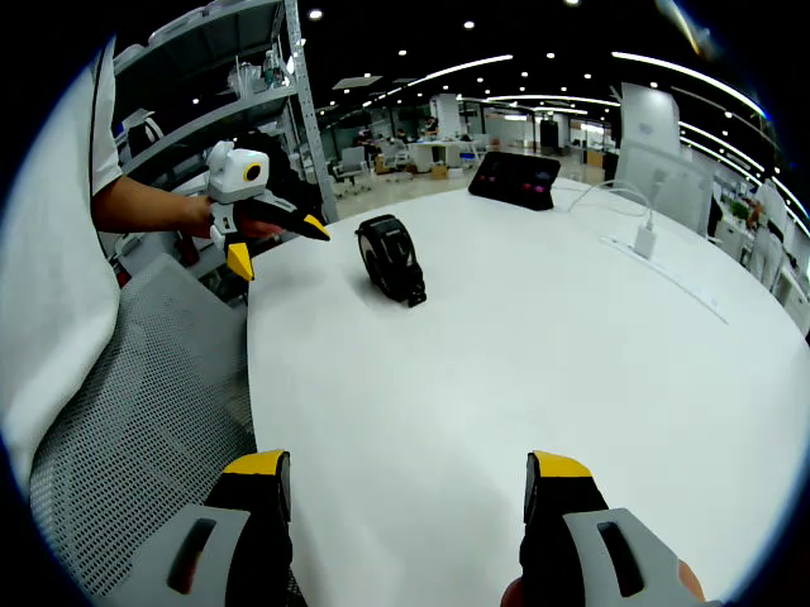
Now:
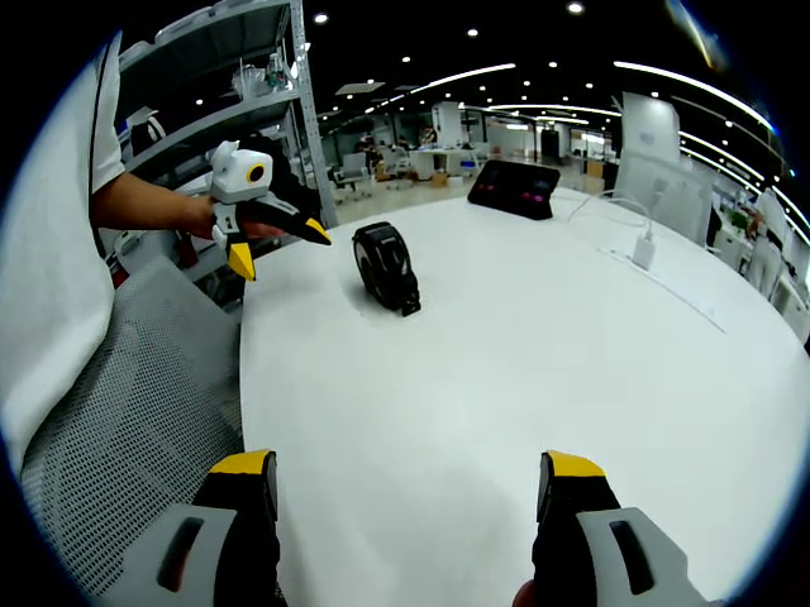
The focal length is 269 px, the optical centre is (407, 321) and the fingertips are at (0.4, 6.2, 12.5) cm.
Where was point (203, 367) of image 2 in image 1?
[210, 363]
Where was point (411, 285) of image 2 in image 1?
[416, 276]
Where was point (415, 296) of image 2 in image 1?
[420, 287]
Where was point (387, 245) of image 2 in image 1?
[392, 238]
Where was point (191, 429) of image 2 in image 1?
[198, 426]
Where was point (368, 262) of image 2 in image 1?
[374, 254]
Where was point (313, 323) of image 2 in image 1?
[315, 317]
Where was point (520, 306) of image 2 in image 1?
[523, 296]
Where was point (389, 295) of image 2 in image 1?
[394, 286]
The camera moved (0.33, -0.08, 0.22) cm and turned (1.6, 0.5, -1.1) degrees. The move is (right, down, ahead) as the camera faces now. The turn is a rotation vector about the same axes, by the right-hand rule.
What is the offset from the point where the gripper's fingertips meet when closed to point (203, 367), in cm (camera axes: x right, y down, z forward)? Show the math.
Match in image 1: (210, 363)
Lens distortion: too large to triangulate
Depth: about 22.5 cm
Right of the camera: about -22.0 cm
Down from the camera: about 5.0 cm
Offset = (right, down, depth) - fingertips = (-22.0, 5.0, 22.5) - (0.4, 6.2, 12.5) = (-22.4, -1.2, 10.0) cm
Between the fingers? no
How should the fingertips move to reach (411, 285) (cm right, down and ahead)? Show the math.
Match in image 1: (416, 276)
Lens distortion: small
With the camera's turn undone = (416, 276) rotated by (-1.6, -0.5, 1.1) degrees = (414, 284)
Parallax in x = 414 - 411 = 3 px, too small to triangulate
Depth: about 28.7 cm
Right of the camera = (x - centre x) * depth / focal length = (411 - 407) * 28.7 / 269 = 0.4 cm
Down from the camera = (y - centre y) * depth / focal length = (285 - 321) * 28.7 / 269 = -3.8 cm
Offset = (right, down, depth) - fingertips = (0.4, -3.8, 28.7) - (0.4, 6.2, 12.5) = (0.0, -10.0, 16.2) cm
Between the fingers? no
